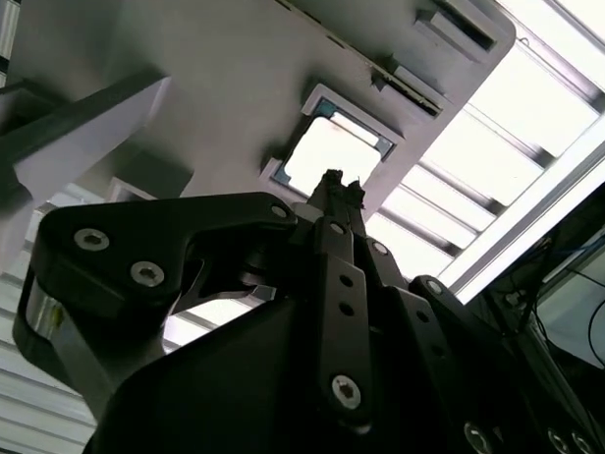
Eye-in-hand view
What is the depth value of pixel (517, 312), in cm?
I'd estimate 115.5 cm.
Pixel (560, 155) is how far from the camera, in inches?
It's about 9.1 in away.
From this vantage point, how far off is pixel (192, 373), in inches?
2.4 in from the camera.
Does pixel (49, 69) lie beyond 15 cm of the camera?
Yes
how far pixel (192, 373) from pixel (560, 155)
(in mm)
Somewhere around 250 mm.
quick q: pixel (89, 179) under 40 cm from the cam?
Yes
